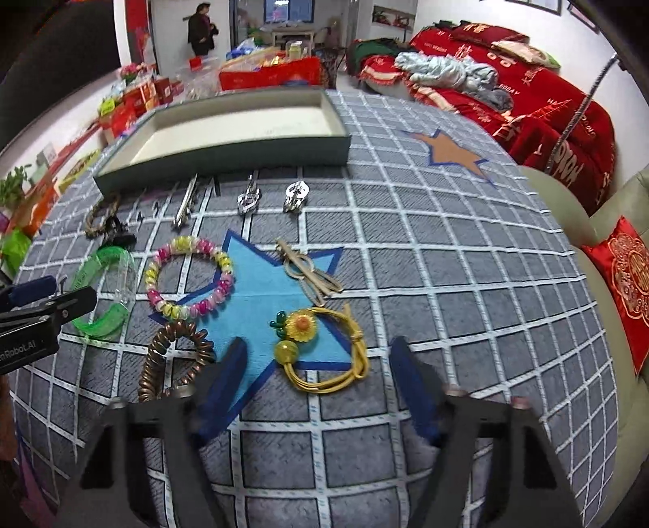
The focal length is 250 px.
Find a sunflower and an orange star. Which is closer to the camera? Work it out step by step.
Sunflower: at (300, 327), depth ≈ 13.5 cm
Orange star: at (445, 151), depth ≈ 29.0 cm
Compare the depths: 13.5 < 29.0
Closer: sunflower
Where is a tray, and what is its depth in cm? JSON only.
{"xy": [269, 127], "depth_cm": 28.3}
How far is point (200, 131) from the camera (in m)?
0.282
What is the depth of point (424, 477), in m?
0.096
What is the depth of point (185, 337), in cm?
12.4
